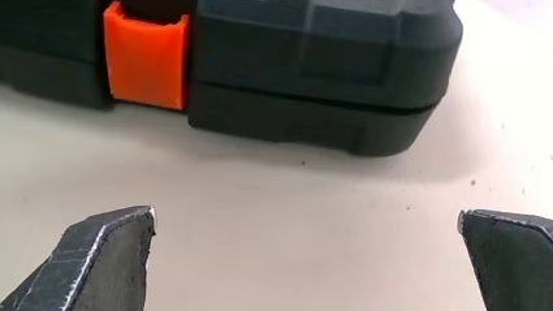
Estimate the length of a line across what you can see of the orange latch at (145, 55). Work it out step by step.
True span ~ 2.9 cm
Endpoints: (105, 53), (184, 57)
Apparent span = sqrt((184 - 105)**2 + (57 - 53)**2) = 79 px
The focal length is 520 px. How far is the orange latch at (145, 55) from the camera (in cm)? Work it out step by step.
Depth = focal length * true span / apparent span = 520 * 2.9 / 79 = 19.1 cm
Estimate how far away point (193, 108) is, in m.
0.20
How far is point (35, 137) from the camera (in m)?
0.20
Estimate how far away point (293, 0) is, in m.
0.18
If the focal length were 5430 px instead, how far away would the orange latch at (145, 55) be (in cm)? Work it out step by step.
Depth = focal length * true span / apparent span = 5430 * 2.9 / 79 = 199.3 cm
